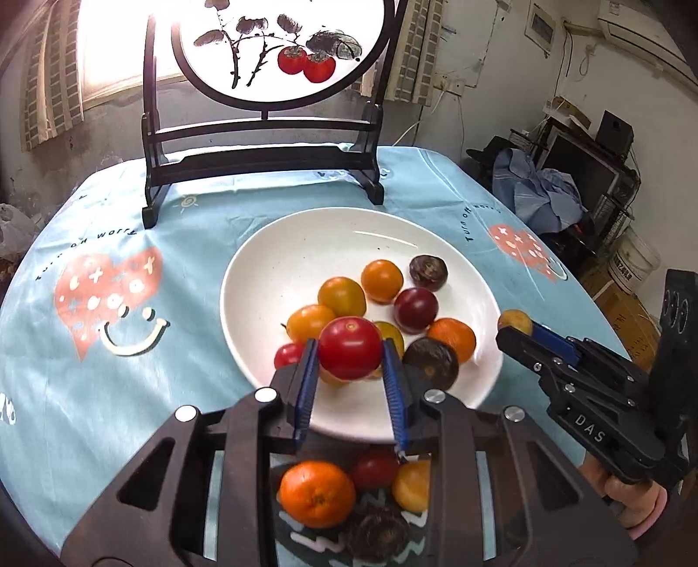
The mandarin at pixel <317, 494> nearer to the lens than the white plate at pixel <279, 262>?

Yes

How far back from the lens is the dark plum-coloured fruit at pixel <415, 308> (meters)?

0.216 meters

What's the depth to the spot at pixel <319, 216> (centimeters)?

29.9 centimeters

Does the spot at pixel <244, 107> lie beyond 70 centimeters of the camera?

No

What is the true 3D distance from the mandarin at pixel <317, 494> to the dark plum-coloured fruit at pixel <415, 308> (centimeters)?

15.9 centimeters

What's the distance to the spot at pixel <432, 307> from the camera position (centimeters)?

21.9 centimeters

